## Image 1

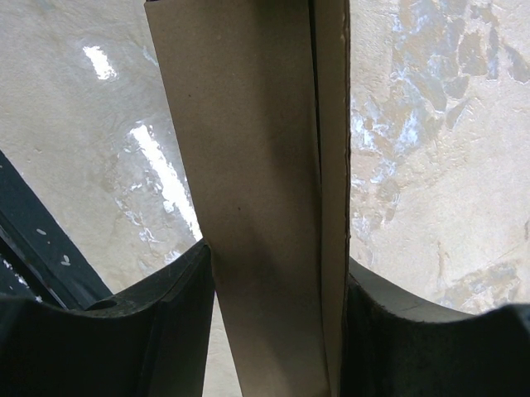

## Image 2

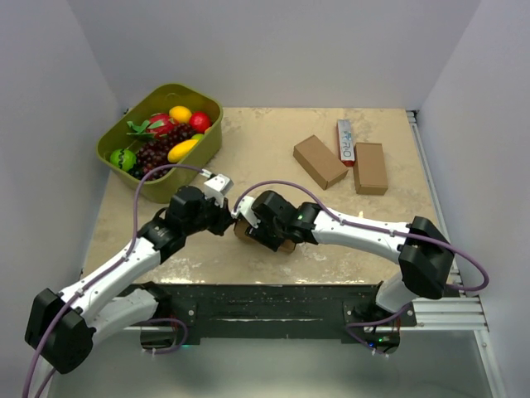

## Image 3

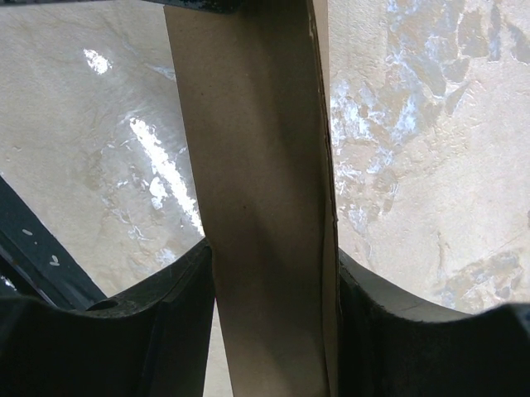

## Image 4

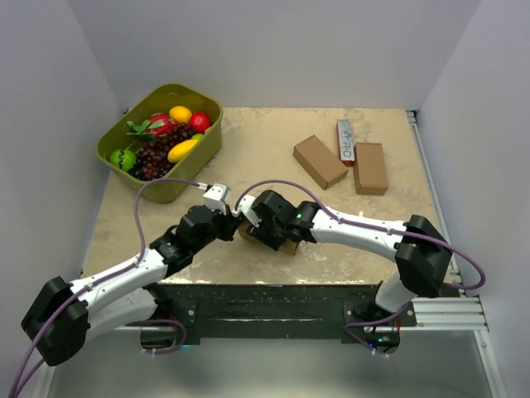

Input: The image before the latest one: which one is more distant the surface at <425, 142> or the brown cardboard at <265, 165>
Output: the surface at <425, 142>
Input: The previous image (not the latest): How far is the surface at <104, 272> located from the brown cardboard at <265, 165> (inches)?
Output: ~6.6 inches
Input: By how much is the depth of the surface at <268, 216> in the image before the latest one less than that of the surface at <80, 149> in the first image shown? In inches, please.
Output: 3.3 inches
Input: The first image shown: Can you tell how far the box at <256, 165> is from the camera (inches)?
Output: ~4.3 inches
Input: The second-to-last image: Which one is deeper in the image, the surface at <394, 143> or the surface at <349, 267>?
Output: the surface at <394, 143>
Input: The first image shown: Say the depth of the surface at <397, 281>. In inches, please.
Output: ~10.5 inches
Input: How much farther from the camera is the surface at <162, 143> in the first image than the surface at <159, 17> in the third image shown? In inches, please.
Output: 1.2 inches
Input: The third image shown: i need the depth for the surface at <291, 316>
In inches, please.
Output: ~5.1 inches
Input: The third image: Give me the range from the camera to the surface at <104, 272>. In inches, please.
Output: ~8.7 inches
